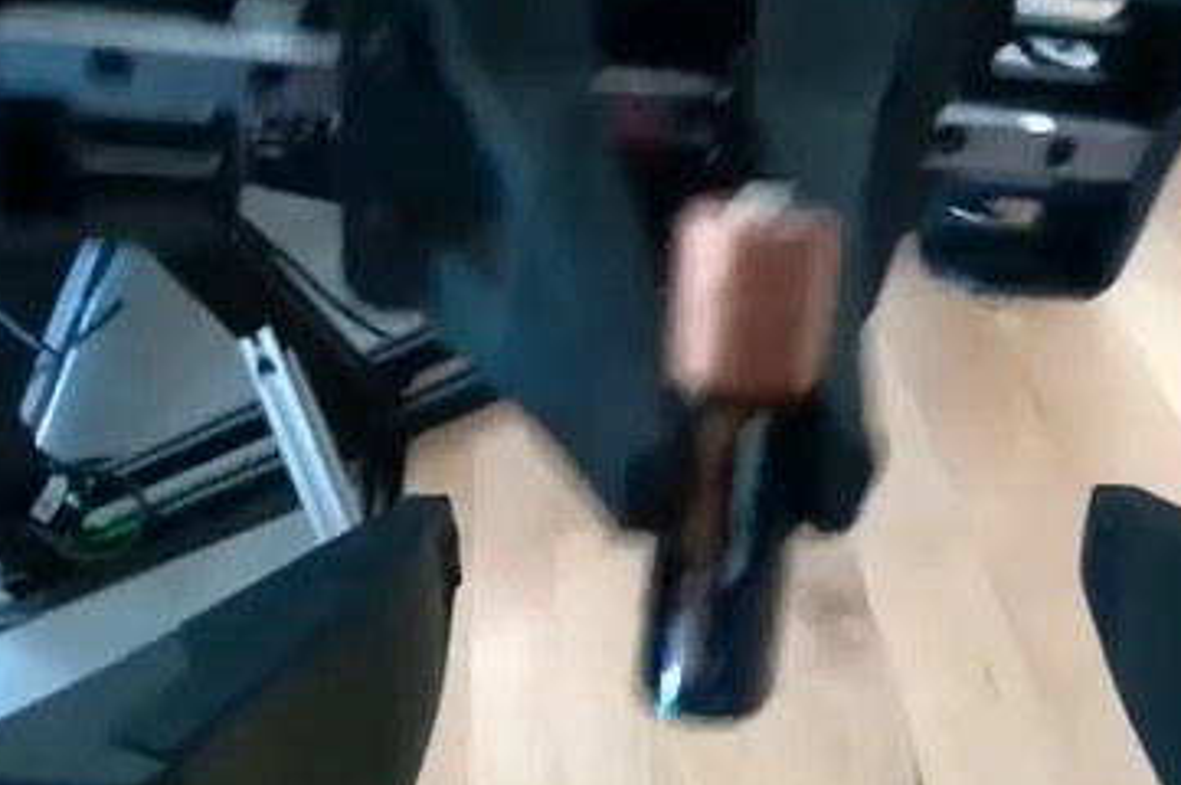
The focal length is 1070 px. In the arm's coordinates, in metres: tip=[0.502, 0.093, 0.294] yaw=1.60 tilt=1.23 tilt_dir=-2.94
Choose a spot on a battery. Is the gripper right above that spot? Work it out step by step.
Battery: at (740, 433)
Where the gripper would land: (778, 546)
Error right in the image ~ 0.004 m
Error up in the image ~ -0.001 m
Image right, in the arm's axes = (cos(yaw), sin(yaw)) = (cos(1.60), sin(1.60)) = (-0.029, 1.000)
Image up, in the arm's axes = (-sin(yaw), cos(yaw)) = (-1.000, -0.029)
Move = error right * image right + error up * image up = 0.004 * (-0.029, 1.000) + (-0.001) * (-1.000, -0.029) = (0.001, 0.004) m
Target = tip + move = (0.502, 0.093) + (0.001, 0.004) = (0.503, 0.097) m
Distance to move = sqrt(0.001**2 + 0.004**2) = 0.004 m
Lined up (within 0.02 m)? 0.004 < 0.02, so yes
